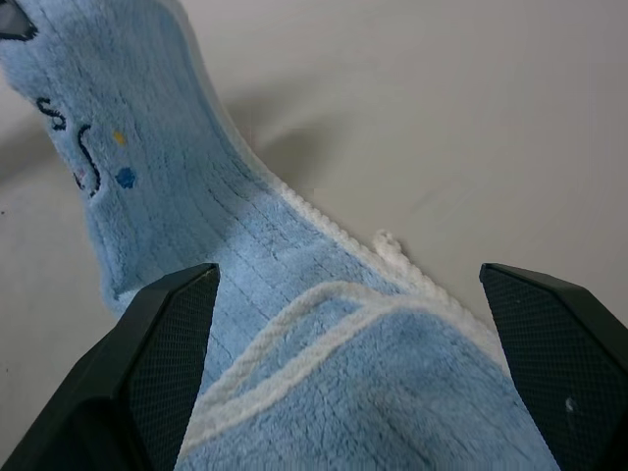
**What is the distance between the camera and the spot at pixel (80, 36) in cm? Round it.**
15 cm

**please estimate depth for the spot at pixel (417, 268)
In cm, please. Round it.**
17 cm

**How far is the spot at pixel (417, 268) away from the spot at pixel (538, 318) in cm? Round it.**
9 cm

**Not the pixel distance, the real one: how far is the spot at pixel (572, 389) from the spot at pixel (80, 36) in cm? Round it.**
19 cm

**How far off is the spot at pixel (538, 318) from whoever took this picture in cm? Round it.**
8 cm

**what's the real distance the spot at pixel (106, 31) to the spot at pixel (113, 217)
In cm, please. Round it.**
8 cm

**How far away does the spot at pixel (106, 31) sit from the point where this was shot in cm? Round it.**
16 cm

